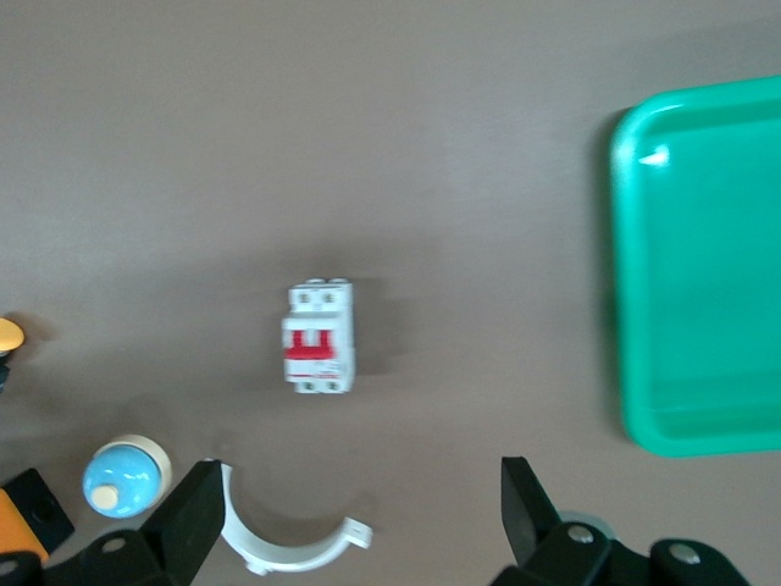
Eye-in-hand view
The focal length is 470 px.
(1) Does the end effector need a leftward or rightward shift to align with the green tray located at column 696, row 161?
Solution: right
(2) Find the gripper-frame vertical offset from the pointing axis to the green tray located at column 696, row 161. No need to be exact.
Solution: 14 cm up
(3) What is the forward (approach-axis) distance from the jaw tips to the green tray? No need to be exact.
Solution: about 19 cm
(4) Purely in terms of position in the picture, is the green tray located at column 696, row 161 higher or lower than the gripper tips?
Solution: higher
